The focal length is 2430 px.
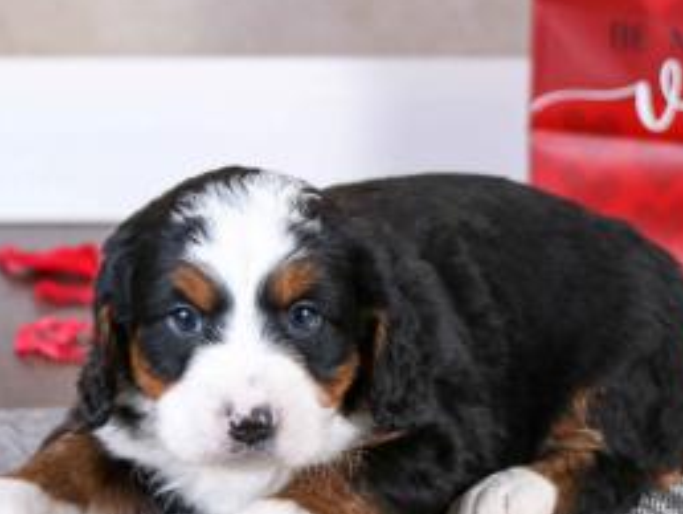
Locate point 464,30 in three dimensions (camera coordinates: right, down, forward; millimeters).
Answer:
(195, -359, 3837)

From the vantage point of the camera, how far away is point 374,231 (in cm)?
224

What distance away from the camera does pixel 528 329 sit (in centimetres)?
235

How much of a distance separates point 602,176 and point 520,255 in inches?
40.6

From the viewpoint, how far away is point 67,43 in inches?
149

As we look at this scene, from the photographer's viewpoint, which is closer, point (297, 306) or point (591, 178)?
point (297, 306)

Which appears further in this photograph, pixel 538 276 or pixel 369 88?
pixel 369 88

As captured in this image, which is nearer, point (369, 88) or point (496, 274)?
point (496, 274)

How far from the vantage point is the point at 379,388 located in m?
2.18

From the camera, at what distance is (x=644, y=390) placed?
2364mm

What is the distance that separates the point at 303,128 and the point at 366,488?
164cm

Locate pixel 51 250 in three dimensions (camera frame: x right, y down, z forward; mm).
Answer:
(-421, -10, 3558)

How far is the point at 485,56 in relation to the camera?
12.6ft

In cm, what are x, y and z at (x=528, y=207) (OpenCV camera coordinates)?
(19, -5, 248)

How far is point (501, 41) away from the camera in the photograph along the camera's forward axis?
3.85 metres

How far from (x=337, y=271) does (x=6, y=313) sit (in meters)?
1.17

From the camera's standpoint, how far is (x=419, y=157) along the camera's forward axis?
3.80 metres

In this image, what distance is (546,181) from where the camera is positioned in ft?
11.3

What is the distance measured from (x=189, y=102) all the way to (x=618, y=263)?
1.43 metres

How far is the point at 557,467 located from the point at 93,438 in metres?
0.44

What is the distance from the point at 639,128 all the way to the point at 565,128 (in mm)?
107
